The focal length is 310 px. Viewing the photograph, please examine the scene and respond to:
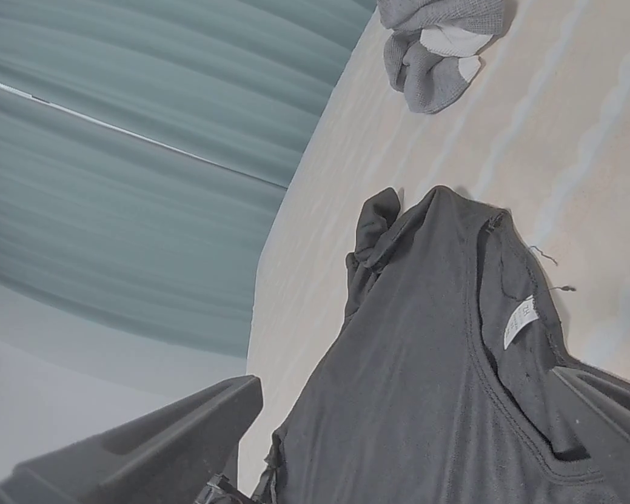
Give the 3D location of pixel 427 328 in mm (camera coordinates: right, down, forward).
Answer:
(88, 63, 239)

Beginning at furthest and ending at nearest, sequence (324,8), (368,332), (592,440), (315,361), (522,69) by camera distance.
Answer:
1. (324,8)
2. (315,361)
3. (368,332)
4. (522,69)
5. (592,440)

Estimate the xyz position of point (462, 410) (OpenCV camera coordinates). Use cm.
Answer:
(9.3, 10.9, 18.3)

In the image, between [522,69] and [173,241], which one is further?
[173,241]

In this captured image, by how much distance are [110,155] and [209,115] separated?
0.619m

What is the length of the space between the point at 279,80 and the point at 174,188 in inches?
32.16

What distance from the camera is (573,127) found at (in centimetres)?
14.5

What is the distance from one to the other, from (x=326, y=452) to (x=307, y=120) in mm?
1454

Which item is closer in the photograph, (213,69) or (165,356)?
(213,69)

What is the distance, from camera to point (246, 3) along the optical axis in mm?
1160

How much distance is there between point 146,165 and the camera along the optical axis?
5.295ft

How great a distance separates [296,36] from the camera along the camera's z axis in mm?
1253

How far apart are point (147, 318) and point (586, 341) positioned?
2.674 meters

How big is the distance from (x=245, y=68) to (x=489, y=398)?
156.8 cm

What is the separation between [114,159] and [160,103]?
422 millimetres

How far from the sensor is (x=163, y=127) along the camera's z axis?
149.7 cm

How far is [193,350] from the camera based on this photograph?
2.555 meters

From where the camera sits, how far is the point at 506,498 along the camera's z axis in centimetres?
13.1

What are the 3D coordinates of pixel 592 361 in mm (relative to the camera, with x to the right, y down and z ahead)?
(133, 60, 112)

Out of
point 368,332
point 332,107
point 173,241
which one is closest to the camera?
point 368,332

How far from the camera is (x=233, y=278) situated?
6.983 feet

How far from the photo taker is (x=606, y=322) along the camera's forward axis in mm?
110

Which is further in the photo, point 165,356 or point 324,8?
point 165,356
